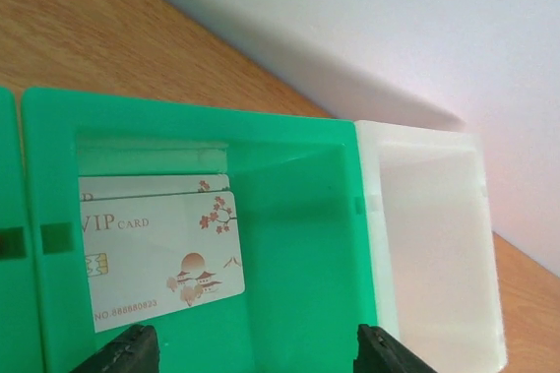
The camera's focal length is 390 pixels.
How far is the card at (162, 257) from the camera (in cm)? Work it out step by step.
Actual span ~ 5.4 cm
Opposite edges: (156, 196), (169, 312)
Apparent span = sqrt((169 - 156)**2 + (312 - 196)**2) = 117 px
Depth = focal length * actual span / apparent span = 390 * 5.4 / 117 = 18.0 cm
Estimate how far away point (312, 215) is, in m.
0.17
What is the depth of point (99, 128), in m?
0.10
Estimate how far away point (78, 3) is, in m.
0.17
